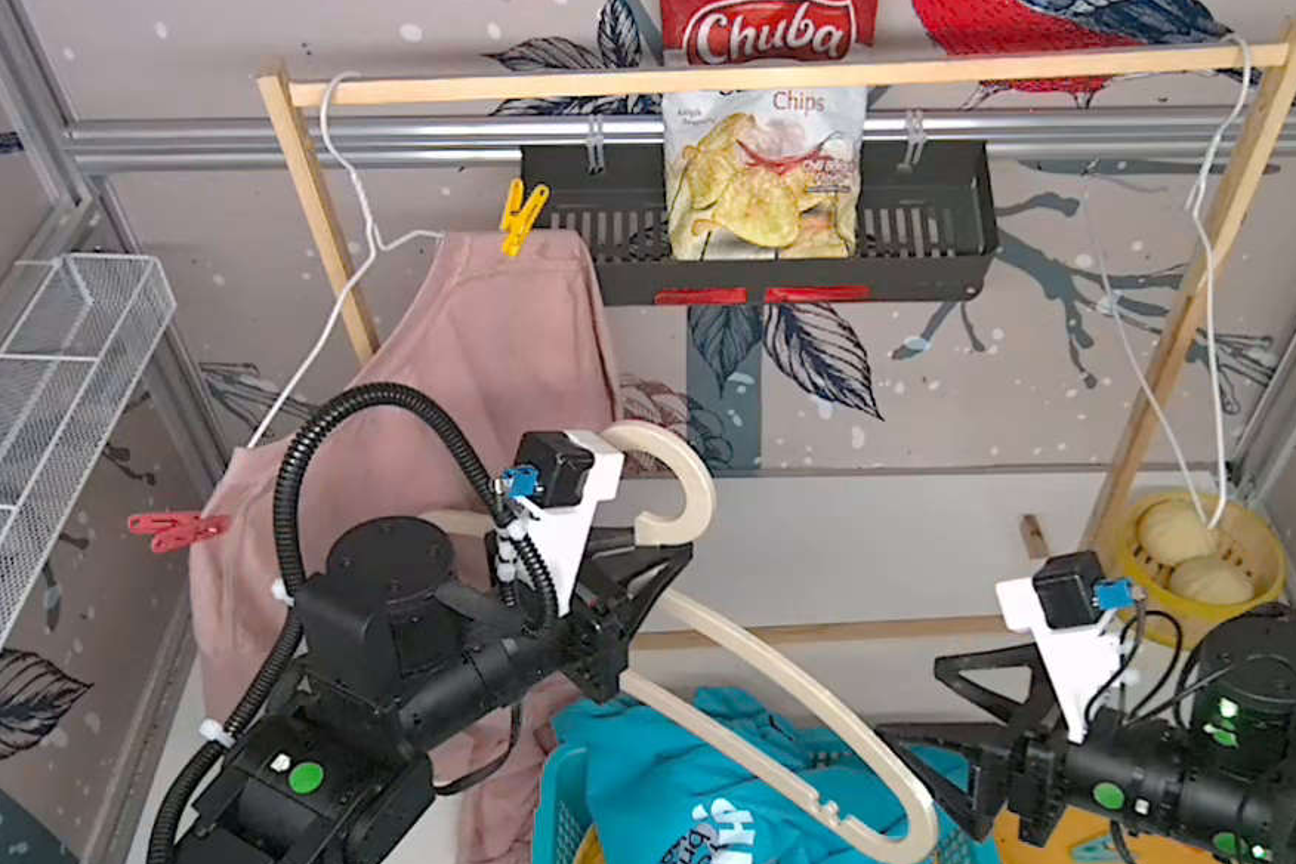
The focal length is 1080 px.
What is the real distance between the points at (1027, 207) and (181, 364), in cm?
88.2
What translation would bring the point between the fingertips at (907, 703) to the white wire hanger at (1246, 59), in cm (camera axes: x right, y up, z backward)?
19.3, 37.5, 1.6
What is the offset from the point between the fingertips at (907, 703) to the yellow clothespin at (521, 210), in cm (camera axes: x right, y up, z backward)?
-25.1, 34.0, -14.4
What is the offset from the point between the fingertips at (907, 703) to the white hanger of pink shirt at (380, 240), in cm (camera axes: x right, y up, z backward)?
-32.5, 28.9, -4.4
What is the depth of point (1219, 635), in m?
0.505
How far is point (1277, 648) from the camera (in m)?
0.492
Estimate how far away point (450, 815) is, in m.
0.951
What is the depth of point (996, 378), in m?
1.211
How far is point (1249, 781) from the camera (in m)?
0.497
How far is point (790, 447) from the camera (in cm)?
125.7
